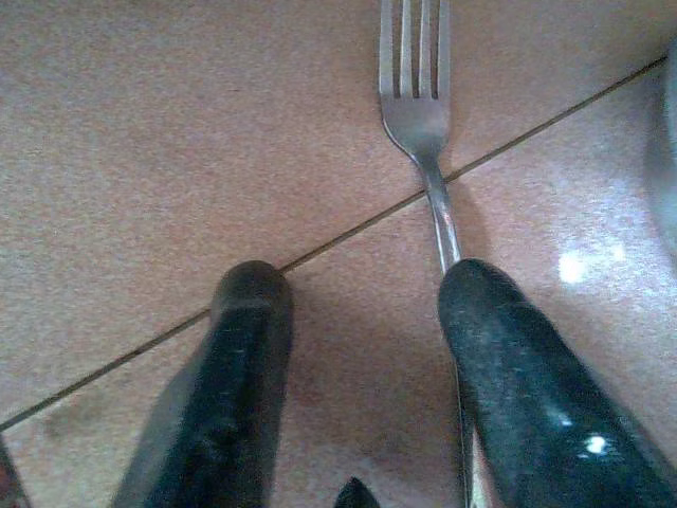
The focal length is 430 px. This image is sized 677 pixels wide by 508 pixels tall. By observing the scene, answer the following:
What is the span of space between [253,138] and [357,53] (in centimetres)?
4.4

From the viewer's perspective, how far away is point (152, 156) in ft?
0.375

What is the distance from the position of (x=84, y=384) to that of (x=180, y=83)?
84mm

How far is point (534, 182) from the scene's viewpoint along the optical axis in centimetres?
12.8

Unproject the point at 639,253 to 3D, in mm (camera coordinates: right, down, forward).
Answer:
(87, 0, 124)

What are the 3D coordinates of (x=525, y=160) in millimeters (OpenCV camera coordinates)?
(56, -29, 130)

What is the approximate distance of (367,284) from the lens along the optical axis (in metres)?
0.112

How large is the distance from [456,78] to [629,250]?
0.074 m

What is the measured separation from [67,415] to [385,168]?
100 millimetres

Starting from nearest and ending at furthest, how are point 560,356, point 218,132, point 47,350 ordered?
point 560,356, point 47,350, point 218,132

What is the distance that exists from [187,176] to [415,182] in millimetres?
63

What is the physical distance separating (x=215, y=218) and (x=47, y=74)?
64 mm

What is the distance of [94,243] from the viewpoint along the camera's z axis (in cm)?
10.6

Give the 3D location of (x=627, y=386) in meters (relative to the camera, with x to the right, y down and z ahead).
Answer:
(0.075, 0.035, 0.111)

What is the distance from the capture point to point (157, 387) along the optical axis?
9.7 centimetres

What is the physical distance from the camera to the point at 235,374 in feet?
0.205

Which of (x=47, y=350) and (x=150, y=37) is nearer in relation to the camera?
(x=47, y=350)

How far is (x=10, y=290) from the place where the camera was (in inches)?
3.92

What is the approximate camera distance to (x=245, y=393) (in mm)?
61

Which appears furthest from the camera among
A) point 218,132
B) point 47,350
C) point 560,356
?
point 218,132

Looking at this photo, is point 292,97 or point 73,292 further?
point 292,97

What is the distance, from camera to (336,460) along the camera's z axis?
0.097 meters

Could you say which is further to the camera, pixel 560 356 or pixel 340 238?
pixel 340 238
